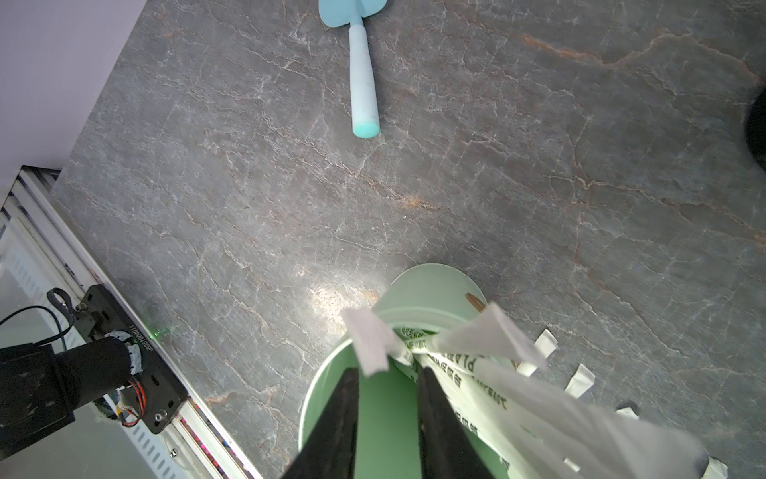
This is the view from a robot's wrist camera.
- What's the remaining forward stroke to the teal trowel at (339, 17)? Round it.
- ~27 cm
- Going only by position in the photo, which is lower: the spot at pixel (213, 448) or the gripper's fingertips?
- the spot at pixel (213, 448)
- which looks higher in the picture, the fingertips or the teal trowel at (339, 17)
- the teal trowel at (339, 17)
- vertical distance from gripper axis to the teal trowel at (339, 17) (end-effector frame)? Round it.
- up: 15 cm
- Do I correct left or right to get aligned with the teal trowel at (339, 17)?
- left
